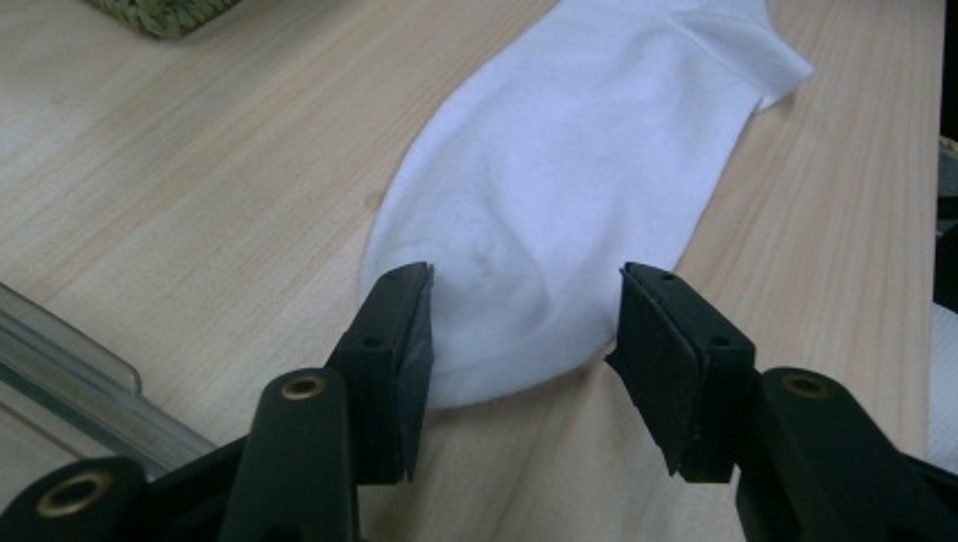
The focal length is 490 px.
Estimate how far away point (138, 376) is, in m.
0.096
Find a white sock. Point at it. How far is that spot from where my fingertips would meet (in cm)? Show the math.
Where the fingertips would meet: pixel (521, 303), depth ≈ 11.4 cm
White sock: pixel (554, 186), depth ≈ 12.2 cm
Ahead = object depth - fingertip depth = 12.2 - 11.4 = 0.8 cm
Right of the fingertips ≈ 0.9 cm
Down from the fingertips ≈ -2.9 cm
Distance = √(ahead² + right² + down²) = √(0.8² + 0.9² + (-2.9)²) = 3.1 cm
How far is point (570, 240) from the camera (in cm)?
11.1
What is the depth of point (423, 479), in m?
0.098
